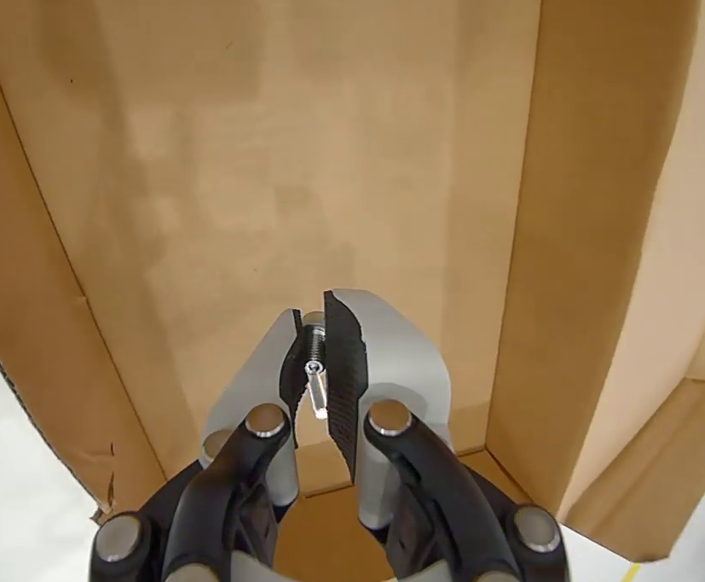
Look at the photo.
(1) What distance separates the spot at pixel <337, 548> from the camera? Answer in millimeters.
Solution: ~222 mm
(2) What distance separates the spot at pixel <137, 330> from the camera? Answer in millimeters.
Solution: ~181 mm
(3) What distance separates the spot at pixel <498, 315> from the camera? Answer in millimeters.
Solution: ~226 mm
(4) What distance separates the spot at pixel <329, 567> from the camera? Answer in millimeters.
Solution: ~213 mm
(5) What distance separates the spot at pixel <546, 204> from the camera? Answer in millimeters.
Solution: ~185 mm
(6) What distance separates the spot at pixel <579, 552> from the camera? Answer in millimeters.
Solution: ~1977 mm
